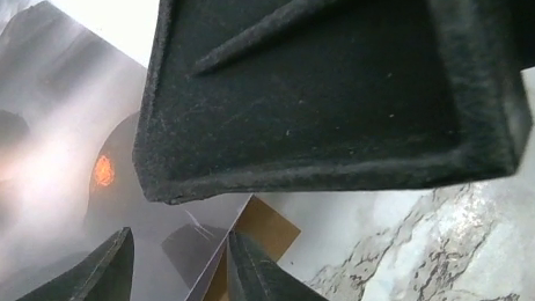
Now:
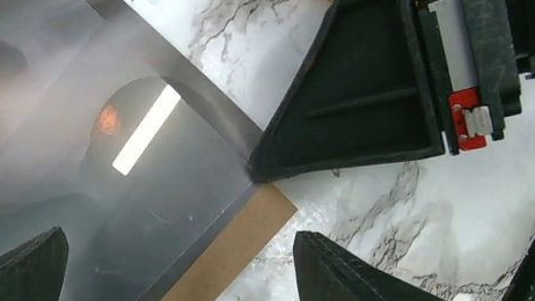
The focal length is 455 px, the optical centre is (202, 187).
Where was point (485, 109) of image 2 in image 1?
moved
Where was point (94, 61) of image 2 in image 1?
[85, 112]
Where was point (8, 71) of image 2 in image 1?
[14, 138]
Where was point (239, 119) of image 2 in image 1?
hidden
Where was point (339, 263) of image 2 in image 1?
on the gripper
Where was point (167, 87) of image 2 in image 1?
hidden
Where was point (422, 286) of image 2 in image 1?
out of view
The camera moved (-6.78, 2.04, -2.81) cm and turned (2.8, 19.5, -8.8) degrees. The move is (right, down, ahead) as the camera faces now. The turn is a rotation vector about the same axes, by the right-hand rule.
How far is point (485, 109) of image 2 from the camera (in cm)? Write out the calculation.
In image 1: it moved, so can't triangulate
Estimated depth ≈ 13.6 cm
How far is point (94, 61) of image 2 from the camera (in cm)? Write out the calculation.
In image 1: (85, 112)
Lens distortion: small
With the camera's turn undone = (85, 112) rotated by (-2.8, -19.5, 8.8) degrees = (-87, 92)
Shift in x = -87 - 94 = -181 px
Pixels from centre = -87 - 202 = -289 px
Depth = (focal length · move right - pixels from centre · move ahead) / shift = (455 · (-6.78) - (-289) · (-2.81)) / (-181) = (-3084.9 - 812.09) / (-181) = -3896.99 / (-181) = 21.5 cm
